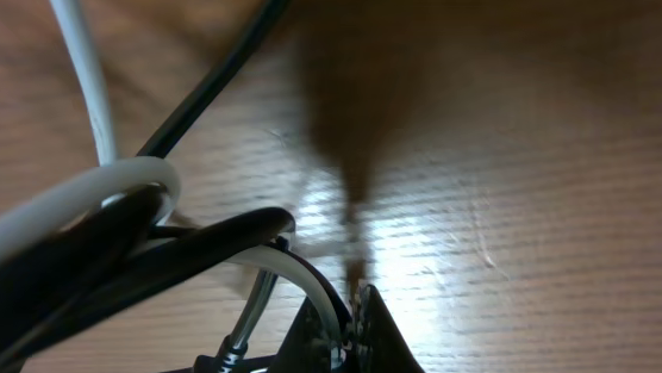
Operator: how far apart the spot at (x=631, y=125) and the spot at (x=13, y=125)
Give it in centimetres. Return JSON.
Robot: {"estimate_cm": 17.3}
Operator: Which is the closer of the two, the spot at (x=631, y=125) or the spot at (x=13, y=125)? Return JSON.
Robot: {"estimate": "spot at (x=631, y=125)"}
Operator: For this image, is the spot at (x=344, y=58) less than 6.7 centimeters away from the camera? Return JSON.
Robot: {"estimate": false}
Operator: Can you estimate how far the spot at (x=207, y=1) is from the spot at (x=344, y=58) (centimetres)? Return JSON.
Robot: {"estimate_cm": 3.7}
